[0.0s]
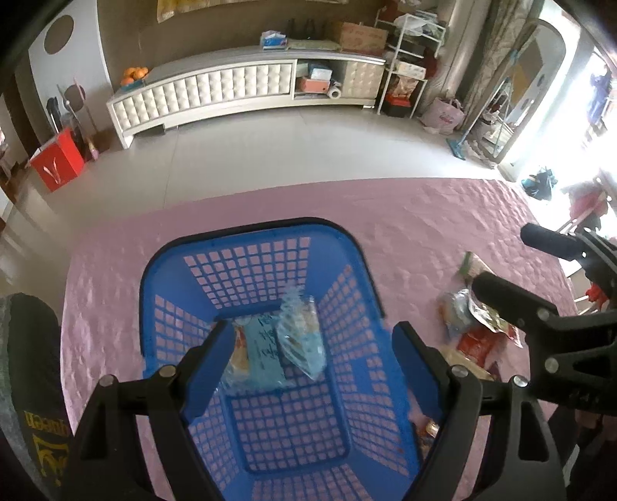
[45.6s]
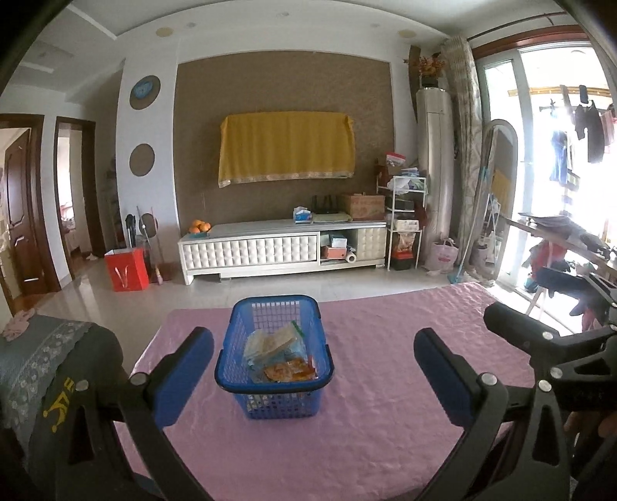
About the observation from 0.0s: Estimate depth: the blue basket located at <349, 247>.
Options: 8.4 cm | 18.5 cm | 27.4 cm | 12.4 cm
18.5 cm
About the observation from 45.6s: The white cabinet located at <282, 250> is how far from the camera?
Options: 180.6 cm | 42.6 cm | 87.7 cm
180.6 cm
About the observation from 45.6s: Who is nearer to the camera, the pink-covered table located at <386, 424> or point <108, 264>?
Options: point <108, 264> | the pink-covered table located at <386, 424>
the pink-covered table located at <386, 424>
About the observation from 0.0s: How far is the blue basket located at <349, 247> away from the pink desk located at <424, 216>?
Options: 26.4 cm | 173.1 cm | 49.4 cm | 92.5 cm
26.4 cm
